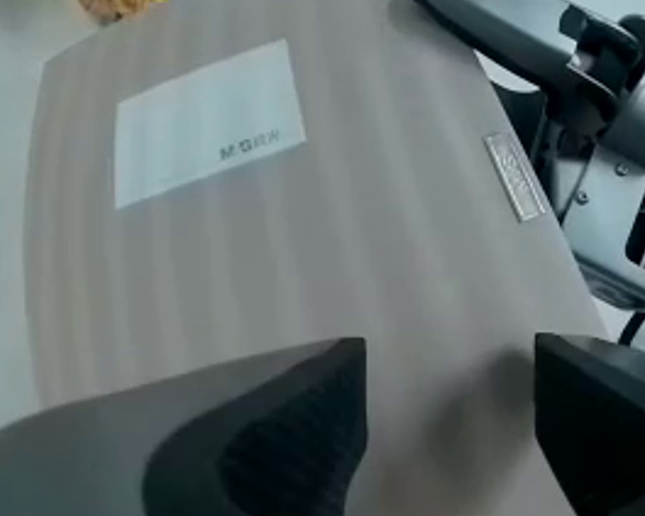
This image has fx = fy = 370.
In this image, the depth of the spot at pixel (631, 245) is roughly 12 cm.
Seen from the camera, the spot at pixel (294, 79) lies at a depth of 15 cm.
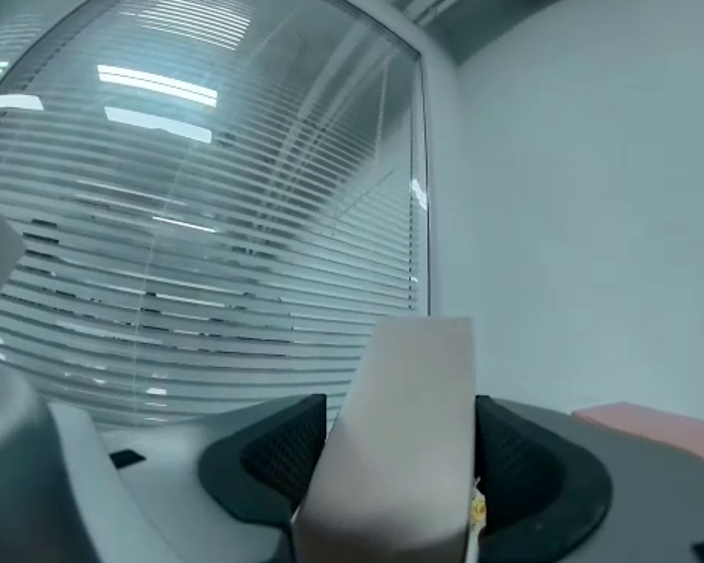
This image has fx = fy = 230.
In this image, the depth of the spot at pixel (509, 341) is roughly 56 cm.
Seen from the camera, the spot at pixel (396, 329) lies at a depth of 11 cm.
